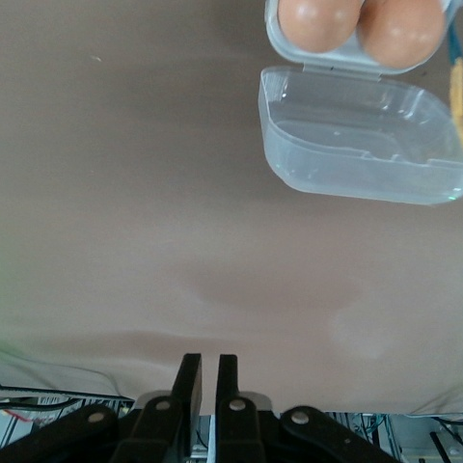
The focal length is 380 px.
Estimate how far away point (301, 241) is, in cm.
37.4
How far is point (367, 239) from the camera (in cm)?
37.1
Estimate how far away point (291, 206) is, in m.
0.34
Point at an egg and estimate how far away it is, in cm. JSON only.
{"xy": [317, 26], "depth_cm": 19.3}
